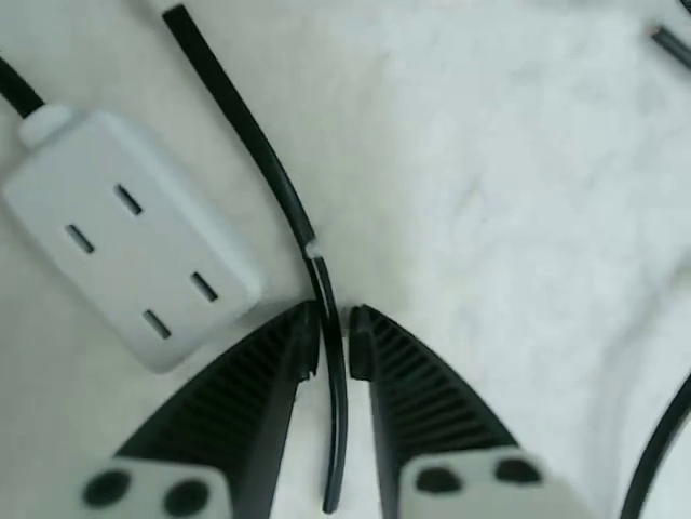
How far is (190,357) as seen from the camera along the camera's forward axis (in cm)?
13.3

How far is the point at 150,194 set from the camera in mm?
119

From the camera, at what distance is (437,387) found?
0.330 ft

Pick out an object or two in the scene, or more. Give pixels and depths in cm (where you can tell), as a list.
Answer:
- block [131,243]: 12.1 cm
- black cord [271,162]

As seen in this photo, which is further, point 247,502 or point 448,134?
point 448,134

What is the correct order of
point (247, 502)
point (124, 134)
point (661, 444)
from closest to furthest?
1. point (247, 502)
2. point (124, 134)
3. point (661, 444)

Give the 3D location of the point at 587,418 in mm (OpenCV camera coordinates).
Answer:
(69, 47, 145)

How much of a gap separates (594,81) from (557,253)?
4.5 cm

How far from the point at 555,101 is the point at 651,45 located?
0.028m

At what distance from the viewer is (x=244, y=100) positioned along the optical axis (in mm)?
122

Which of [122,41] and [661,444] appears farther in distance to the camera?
[661,444]

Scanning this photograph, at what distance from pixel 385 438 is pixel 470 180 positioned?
2.81 inches

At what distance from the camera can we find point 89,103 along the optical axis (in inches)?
4.74

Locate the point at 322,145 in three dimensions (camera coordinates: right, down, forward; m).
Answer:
(-0.008, -0.029, 0.125)

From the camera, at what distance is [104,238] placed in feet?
0.393

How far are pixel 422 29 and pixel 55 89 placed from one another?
3.59 inches

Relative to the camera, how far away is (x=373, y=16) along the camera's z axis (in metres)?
0.120

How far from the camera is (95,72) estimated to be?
0.390 ft
